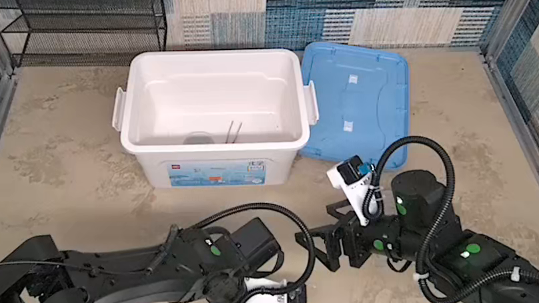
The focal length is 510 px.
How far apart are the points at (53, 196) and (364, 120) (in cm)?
66.8
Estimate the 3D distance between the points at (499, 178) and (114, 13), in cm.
90.3
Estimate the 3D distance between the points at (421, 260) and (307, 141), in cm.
29.8
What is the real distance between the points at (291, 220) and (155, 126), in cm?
47.6
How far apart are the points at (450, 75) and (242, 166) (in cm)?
60.6
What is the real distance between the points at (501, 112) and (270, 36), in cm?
55.4
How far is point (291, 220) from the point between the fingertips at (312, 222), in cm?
10.5
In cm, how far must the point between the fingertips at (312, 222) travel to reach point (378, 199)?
13.0
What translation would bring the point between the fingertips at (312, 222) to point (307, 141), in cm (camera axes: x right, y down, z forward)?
0.2, -12.5, 6.1
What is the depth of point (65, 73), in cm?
121.2
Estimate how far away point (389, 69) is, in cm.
120.1
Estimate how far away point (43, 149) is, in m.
1.067
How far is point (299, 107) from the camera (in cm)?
91.0
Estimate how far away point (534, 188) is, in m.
1.005
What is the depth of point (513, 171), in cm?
103.1
